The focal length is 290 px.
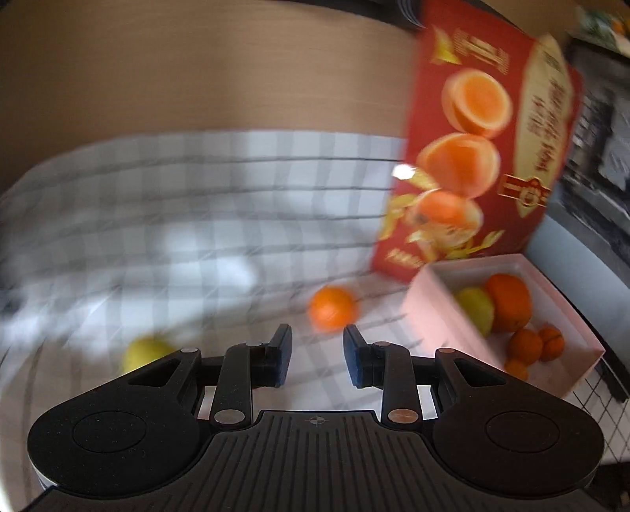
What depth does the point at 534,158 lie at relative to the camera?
0.856 feet

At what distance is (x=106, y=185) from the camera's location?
24.2cm

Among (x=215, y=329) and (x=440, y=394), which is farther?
(x=215, y=329)

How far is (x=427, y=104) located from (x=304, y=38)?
13.7 centimetres

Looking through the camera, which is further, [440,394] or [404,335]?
[404,335]

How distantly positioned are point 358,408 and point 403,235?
19.9 cm

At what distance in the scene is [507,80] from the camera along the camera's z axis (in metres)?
0.216

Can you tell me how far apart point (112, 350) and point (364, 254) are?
0.303 m

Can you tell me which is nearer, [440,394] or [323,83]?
[440,394]

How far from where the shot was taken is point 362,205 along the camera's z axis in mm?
369

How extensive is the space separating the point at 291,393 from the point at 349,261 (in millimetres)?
174

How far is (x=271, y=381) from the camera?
100 millimetres

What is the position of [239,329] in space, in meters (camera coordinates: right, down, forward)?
(-0.074, 0.068, 0.278)

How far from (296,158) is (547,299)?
37.1 centimetres

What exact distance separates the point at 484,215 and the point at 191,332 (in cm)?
33.8

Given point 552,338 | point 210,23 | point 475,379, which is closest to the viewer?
point 475,379

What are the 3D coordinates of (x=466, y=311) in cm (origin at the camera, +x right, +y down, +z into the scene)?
(15.2, 5.2, 26.6)

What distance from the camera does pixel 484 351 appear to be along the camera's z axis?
8.15 inches

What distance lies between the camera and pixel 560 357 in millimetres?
273

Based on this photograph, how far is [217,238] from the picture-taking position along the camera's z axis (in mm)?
265

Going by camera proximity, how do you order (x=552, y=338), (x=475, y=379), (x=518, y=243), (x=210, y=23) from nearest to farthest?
1. (x=475, y=379)
2. (x=210, y=23)
3. (x=552, y=338)
4. (x=518, y=243)

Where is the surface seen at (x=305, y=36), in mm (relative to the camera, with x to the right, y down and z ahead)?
(-9, -219, 229)

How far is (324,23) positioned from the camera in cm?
22.2
